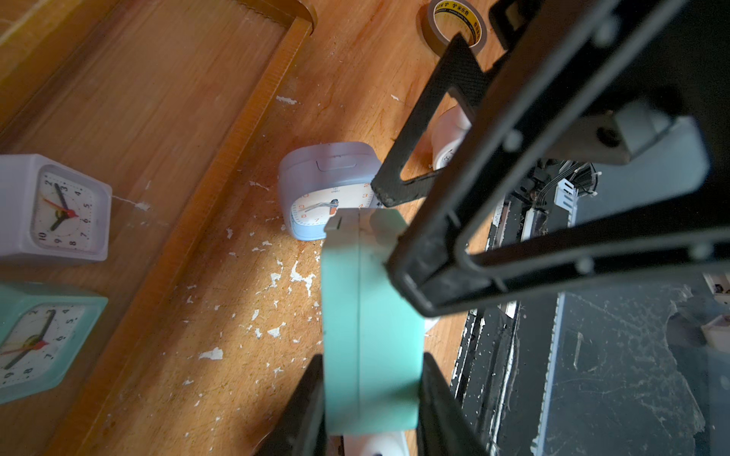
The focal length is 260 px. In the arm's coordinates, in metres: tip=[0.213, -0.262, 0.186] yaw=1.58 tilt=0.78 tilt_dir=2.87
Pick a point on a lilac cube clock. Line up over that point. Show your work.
Lilac cube clock: pixel (325, 173)
Going straight down, the gripper lands at: (369, 365)
Offset right in the picture ≈ -0.013 m
Offset up in the picture ≈ 0.105 m
Picture right, in the arm's axes = (cos(yaw), sin(yaw)) = (cos(1.58), sin(1.58)) = (-0.009, 1.000)
Picture up, in the arm's axes = (-sin(yaw), cos(yaw)) = (-1.000, -0.009)
Move = offset right · picture right + offset up · picture up = -0.013 · (-0.009, 1.000) + 0.105 · (-1.000, -0.009) = (-0.105, -0.014) m
New position = tip + move = (0.213, -0.262) + (-0.105, -0.014) = (0.108, -0.276) m
Distance to move = √((-0.105)² + (-0.014)²) = 0.106 m
Lined up already (within 0.02 m)? 0.106 ≥ 0.02, so no
